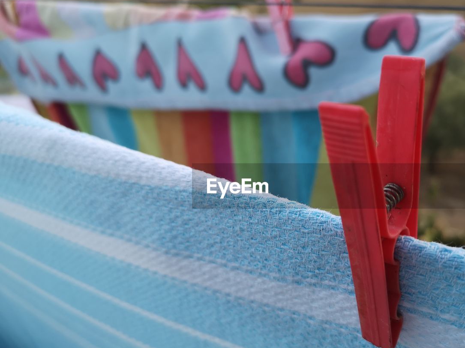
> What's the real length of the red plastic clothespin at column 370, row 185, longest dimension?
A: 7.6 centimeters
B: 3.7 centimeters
A: 7.6 centimeters
